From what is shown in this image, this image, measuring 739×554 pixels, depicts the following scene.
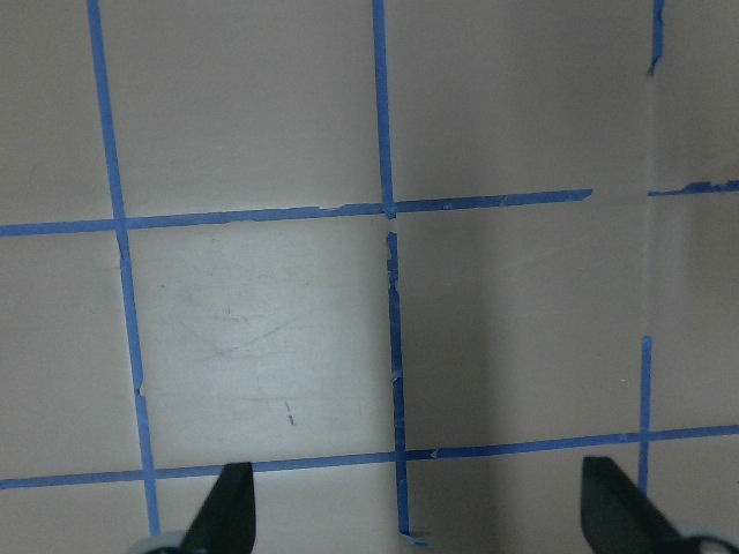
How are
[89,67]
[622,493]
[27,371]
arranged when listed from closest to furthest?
1. [622,493]
2. [89,67]
3. [27,371]

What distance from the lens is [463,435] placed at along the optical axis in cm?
52.0

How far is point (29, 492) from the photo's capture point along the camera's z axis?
51.1cm

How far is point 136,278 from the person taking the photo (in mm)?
485

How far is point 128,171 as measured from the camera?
0.47 meters

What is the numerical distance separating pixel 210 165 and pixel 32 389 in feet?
0.88

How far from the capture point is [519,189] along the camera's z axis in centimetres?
48.7

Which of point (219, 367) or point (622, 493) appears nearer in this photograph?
point (622, 493)

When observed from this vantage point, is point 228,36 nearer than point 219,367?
Yes

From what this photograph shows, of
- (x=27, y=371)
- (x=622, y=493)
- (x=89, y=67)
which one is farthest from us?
(x=27, y=371)

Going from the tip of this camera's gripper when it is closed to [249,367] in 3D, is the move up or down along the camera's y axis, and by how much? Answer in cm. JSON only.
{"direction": "down", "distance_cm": 2.5}

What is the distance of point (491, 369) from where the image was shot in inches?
20.14

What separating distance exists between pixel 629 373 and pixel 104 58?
0.56 m

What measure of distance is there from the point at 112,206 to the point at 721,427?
618 millimetres

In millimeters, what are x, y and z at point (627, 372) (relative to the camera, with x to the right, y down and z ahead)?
(246, 90, 517)

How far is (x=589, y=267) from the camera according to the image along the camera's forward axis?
1.641 feet

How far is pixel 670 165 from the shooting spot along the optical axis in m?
0.49

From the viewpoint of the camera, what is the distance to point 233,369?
502 mm

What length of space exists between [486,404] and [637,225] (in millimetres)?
219

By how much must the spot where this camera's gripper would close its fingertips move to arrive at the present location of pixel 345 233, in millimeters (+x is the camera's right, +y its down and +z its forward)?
(-37, -99, 327)

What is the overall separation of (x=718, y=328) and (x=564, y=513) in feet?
0.77

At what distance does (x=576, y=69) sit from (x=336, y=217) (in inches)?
9.83

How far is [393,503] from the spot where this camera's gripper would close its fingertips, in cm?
40.2

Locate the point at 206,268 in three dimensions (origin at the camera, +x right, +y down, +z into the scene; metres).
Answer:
(-0.151, -0.010, 0.486)

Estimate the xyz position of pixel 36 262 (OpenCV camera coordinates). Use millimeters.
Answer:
(-302, -15, 480)

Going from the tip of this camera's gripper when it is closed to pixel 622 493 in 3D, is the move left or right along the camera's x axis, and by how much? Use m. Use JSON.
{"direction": "right", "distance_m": 0.045}
